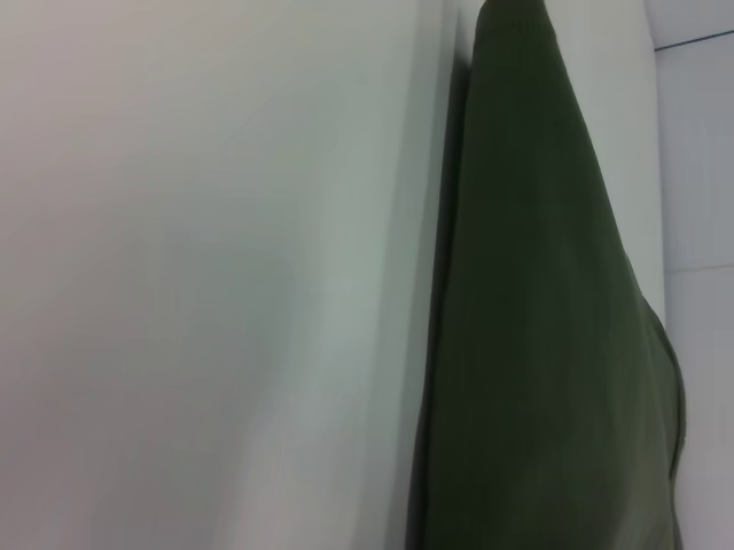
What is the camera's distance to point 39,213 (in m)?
0.102

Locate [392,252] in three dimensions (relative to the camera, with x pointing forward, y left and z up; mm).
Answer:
(205, -10, 8)

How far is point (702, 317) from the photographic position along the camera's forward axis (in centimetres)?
85.2

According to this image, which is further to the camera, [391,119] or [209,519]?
[391,119]

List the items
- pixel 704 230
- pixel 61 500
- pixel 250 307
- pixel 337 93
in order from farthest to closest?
pixel 704 230 > pixel 337 93 > pixel 250 307 > pixel 61 500

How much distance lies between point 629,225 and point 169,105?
608 mm

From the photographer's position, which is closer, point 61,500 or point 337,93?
point 61,500

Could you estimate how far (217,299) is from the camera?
0.134 meters

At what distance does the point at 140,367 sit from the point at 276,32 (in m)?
0.088

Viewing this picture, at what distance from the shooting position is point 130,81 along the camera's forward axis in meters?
0.121

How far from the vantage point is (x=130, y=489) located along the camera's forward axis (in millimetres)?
111

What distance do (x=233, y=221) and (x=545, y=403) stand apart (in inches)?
4.08

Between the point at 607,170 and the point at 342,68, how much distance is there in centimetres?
44.3

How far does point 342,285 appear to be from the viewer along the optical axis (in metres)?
0.177

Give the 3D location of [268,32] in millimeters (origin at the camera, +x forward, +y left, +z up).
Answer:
(160, 21, 56)

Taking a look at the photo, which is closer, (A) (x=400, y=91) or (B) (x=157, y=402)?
(B) (x=157, y=402)

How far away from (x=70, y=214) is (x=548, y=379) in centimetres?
13.6

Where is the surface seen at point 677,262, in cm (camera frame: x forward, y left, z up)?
(90.2, -40.7, 2.1)

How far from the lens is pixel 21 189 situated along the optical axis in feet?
0.328

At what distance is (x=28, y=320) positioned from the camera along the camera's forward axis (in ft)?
0.324

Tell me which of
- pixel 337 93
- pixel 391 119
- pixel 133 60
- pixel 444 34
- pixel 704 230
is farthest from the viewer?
pixel 704 230

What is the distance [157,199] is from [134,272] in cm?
1.4

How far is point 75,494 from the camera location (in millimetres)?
102
